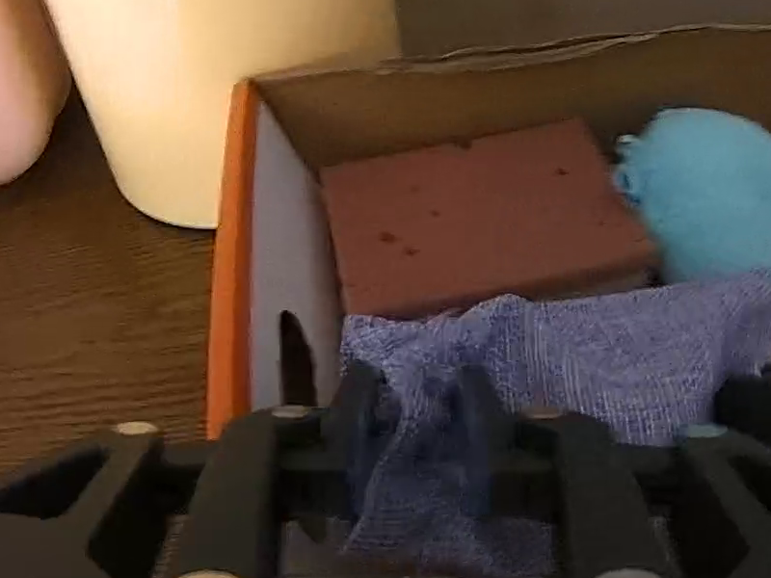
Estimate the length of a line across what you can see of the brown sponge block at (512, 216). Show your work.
Actual size ≈ 9.7 cm
Endpoints: (334, 250), (621, 197)
Apparent size = √((621 − 334)² + (250 − 197)²) = 292 px
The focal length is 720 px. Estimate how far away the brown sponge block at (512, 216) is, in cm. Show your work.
Distance from the camera = focal length × actual size / apparent size = 720 × 9.7 / 292 = 23.9 cm
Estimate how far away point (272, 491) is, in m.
0.08
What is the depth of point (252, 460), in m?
0.08
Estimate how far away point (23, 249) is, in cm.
28.4
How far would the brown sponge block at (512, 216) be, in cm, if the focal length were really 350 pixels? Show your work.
Distance from the camera = focal length × actual size / apparent size = 350 × 9.7 / 292 = 11.6 cm
